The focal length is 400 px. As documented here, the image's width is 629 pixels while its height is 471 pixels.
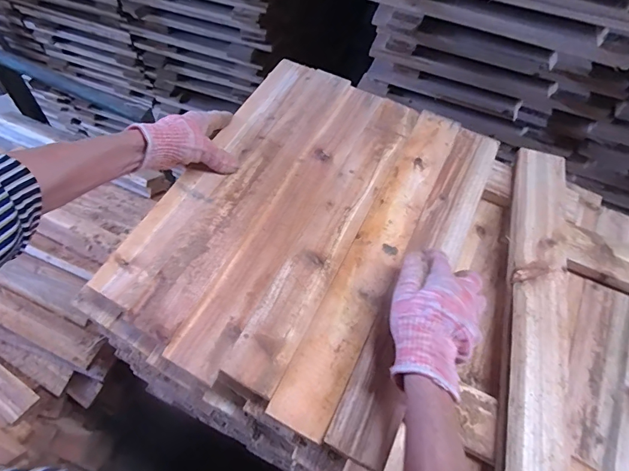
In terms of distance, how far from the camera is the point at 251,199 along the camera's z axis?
20.74 inches

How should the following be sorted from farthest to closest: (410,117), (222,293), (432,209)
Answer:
(410,117), (432,209), (222,293)

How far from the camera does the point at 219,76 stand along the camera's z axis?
4.689ft

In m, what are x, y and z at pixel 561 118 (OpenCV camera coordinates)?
(0.525, -0.251, 0.920)

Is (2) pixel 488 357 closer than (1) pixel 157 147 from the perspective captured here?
No

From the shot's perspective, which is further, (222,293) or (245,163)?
(245,163)

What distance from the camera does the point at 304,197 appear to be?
540 millimetres

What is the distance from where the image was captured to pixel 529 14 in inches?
31.56

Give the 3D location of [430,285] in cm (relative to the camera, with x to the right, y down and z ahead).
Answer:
(11.6, 5.1, 42.4)

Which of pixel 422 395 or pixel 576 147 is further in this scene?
pixel 576 147

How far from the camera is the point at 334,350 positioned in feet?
1.450

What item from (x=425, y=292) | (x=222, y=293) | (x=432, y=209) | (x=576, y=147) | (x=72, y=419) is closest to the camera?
(x=425, y=292)

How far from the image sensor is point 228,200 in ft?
1.720

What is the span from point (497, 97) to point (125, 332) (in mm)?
902

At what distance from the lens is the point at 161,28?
1.327 m

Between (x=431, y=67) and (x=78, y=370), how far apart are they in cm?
99.9

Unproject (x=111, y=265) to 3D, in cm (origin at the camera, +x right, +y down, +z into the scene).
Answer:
(-24.1, 3.6, 45.7)

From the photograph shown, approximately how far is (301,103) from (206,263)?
31.0 centimetres

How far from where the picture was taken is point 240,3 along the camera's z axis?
3.857ft

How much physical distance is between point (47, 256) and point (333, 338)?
0.626 m

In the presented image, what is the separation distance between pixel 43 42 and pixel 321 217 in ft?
5.379

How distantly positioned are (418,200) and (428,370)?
10.08 inches

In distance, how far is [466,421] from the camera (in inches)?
17.43
